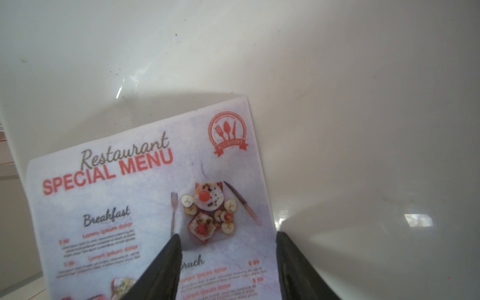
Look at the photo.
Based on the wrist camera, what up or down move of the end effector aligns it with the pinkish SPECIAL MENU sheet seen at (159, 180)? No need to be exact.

3 centimetres up

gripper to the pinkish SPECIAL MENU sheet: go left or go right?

left

